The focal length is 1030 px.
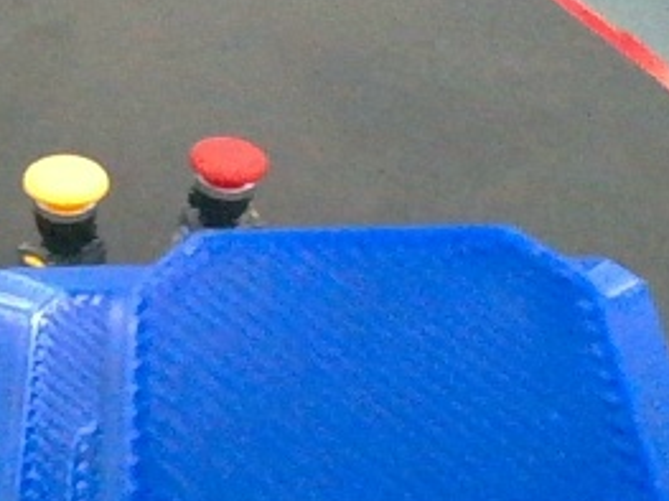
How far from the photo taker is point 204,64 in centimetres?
78.7

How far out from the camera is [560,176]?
2.402ft

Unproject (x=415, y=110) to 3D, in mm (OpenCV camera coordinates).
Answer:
(58, -104, 779)

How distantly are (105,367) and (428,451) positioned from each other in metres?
0.027

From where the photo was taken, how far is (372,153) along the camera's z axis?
0.712m

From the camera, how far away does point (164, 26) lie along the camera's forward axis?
0.830 metres

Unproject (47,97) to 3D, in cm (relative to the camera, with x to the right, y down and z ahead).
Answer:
(-20.0, -10.7, 69.8)

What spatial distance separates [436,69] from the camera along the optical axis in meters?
0.850

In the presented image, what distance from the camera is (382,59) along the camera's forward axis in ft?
2.779

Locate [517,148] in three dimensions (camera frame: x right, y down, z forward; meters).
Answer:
(0.127, -0.073, 0.759)

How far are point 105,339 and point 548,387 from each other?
0.035m

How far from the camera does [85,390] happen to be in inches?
3.27

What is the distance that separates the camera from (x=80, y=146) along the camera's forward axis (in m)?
0.647

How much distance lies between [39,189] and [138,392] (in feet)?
1.306

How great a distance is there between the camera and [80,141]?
2.145 ft

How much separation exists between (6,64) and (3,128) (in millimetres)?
101
